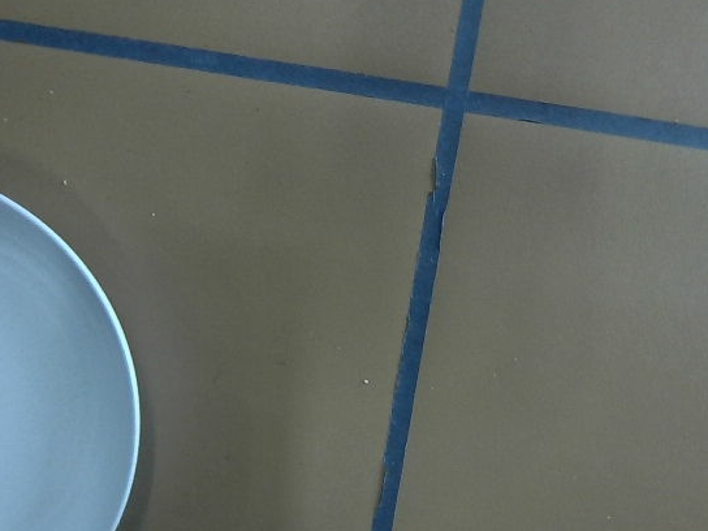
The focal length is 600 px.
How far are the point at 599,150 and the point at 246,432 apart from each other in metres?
0.219

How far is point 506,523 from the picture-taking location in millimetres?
298

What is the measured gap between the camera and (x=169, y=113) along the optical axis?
0.290 meters

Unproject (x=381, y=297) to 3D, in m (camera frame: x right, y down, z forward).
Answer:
(0.014, 0.016, 0.293)

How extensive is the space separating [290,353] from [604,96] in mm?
194

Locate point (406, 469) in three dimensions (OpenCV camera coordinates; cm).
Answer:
(2.6, 10.1, 29.8)

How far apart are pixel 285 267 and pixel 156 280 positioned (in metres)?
0.064

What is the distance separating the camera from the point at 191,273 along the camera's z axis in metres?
0.294

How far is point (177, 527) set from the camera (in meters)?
0.302

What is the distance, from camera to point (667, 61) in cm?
28.5

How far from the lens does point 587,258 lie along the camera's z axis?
0.291m

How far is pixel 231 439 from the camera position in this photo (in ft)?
0.979

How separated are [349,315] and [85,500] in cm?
15.3

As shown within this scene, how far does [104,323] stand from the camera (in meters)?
0.275

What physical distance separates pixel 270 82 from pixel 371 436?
0.179m

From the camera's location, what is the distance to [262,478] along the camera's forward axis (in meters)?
0.299

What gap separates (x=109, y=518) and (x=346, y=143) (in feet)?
0.682

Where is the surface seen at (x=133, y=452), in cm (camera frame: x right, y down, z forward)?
(-10.1, 8.6, 27.4)
